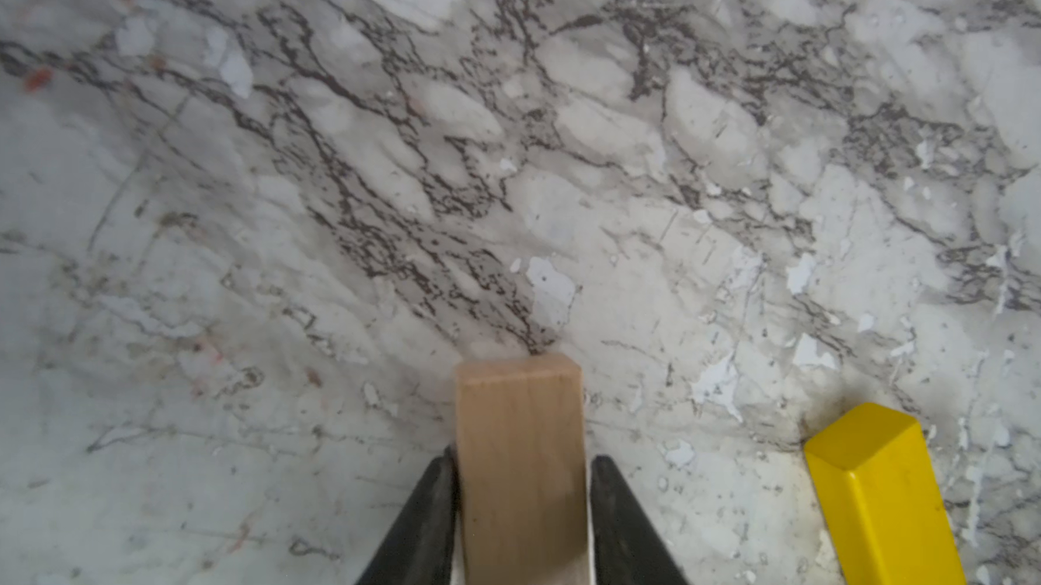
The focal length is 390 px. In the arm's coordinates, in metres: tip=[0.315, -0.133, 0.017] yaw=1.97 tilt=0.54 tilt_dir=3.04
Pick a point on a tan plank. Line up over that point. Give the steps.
Tan plank: at (518, 401)
Spot straight below the gripper: (514, 472)
Error right in the picture ≈ -0.003 m
Error up in the picture ≈ 0.020 m
Picture right, in the arm's axes = (cos(yaw), sin(yaw)) = (cos(1.97), sin(1.97)) = (-0.389, 0.921)
Picture up, in the arm's axes = (-sin(yaw), cos(yaw)) = (-0.921, -0.389)
Move = error right × picture right + error up × picture up = -0.003 × (-0.389, 0.921) + 0.020 × (-0.921, -0.389) = (-0.017, -0.011) m
Target = tip + move = (0.315, -0.133) + (-0.017, -0.011) = (0.298, -0.144) m
Length of the move = √((-0.017)² + (-0.011)²) = 0.02025 m
Lined up to begin with (within 0.02 m)? 0.02025 ≥ 0.02, so no
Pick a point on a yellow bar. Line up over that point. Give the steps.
Yellow bar: at (869, 455)
Spot straight below the gripper: (514, 472)
Error right in the picture ≈ 0.102 m
Error up in the picture ≈ -0.005 m (measured in the arm's xy plane; from this camera angle, the point appears above the landing spot)
Picture right, in the arm's axes = (cos(yaw), sin(yaw)) = (cos(1.97), sin(1.97)) = (-0.389, 0.921)
Picture up, in the arm's axes = (-sin(yaw), cos(yaw)) = (-0.921, -0.389)
Move = error right × picture right + error up × picture up = 0.102 × (-0.389, 0.921) + (-0.005) × (-0.921, -0.389) = (-0.035, 0.096) m
Target = tip + move = (0.315, -0.133) + (-0.035, 0.096) = (0.280, -0.037) m
Length of the move = √((-0.035)² + 0.096²) = 0.102 m
Lined up to begin with (within 0.02 m)? 0.102 ≥ 0.02, so no
